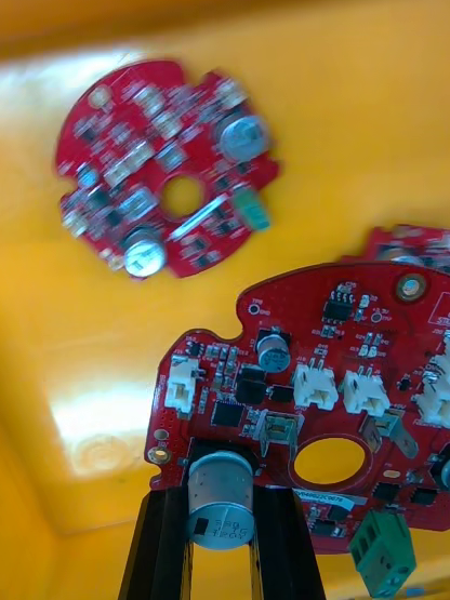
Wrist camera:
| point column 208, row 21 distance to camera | 16.4 cm |
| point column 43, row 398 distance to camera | 22.8 cm |
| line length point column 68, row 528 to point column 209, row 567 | 9.5 cm |
